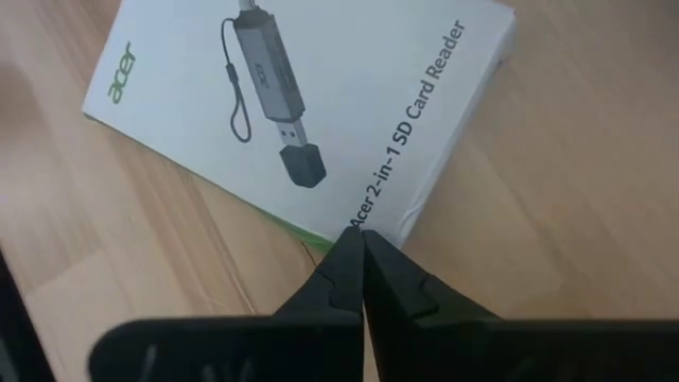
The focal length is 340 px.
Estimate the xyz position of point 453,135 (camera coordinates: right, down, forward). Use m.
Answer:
(0.030, -0.014, 0.092)

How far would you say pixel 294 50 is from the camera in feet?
0.32

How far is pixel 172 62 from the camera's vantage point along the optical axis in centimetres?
11.1

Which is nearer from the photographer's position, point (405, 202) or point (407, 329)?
point (407, 329)

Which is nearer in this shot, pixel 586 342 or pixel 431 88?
pixel 586 342

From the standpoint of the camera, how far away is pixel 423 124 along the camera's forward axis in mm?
91

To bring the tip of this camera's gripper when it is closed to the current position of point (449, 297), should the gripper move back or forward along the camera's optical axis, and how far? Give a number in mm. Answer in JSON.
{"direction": "back", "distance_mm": 45}

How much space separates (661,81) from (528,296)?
0.08 meters

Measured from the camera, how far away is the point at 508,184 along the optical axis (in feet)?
0.37

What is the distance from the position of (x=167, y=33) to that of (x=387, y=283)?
0.10 metres

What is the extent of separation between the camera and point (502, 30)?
3.61 inches

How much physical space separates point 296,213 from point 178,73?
0.06 m

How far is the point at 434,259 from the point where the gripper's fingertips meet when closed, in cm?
2.4

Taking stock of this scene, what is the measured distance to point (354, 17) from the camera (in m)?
0.10

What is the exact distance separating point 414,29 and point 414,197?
0.147 ft

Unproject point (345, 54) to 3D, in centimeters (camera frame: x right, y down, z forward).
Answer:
(0.2, -3.7, 9.5)

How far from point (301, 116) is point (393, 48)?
3.1cm

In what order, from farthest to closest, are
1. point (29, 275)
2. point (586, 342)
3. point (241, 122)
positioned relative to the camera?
1. point (29, 275)
2. point (241, 122)
3. point (586, 342)

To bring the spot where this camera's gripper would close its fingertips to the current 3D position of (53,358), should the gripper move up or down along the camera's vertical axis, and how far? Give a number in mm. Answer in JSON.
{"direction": "down", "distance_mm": 52}

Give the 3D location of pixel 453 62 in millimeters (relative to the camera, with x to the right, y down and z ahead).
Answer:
(30, -34, 91)

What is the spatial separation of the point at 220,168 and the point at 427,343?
79 millimetres

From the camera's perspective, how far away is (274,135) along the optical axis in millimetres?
102

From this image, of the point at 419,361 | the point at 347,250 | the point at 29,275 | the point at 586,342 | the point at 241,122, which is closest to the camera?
the point at 586,342

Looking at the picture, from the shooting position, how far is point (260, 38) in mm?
99

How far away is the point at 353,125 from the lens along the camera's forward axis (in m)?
0.09

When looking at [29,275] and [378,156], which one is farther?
[29,275]

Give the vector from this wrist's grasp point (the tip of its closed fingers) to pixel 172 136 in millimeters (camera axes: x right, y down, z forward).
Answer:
(-65, -36, 3)
